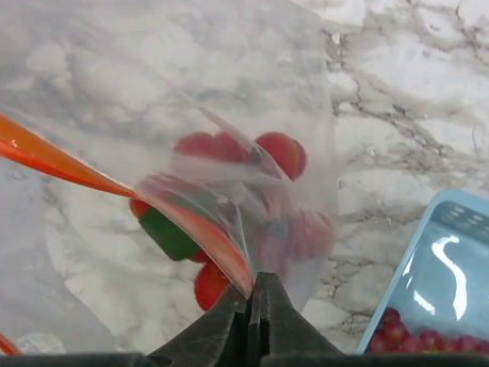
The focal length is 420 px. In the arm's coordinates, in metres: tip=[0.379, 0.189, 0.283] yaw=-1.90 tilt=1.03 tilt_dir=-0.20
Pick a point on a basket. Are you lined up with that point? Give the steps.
Basket: at (484, 272)
Going straight down, the gripper lands at: (318, 281)
Gap right in the picture ≈ 0.150 m
Gap up in the picture ≈ 0.007 m
Picture right, in the arm's axes = (cos(yaw), sin(yaw)) = (cos(-1.90), sin(-1.90)) = (-0.323, -0.946)
Picture up, in the arm's axes = (-sin(yaw), cos(yaw)) = (0.946, -0.323)
Move = gap right * picture right + gap up * picture up = 0.150 * (-0.323, -0.946) + 0.007 * (0.946, -0.323) = (-0.042, -0.144) m
New position = tip + move = (0.379, 0.189) + (-0.042, -0.144) = (0.337, 0.045) m
Distance to move = sqrt((-0.042)^2 + (-0.144)^2) = 0.150 m
Lined up (within 0.02 m)? 0.150 >= 0.02, so no
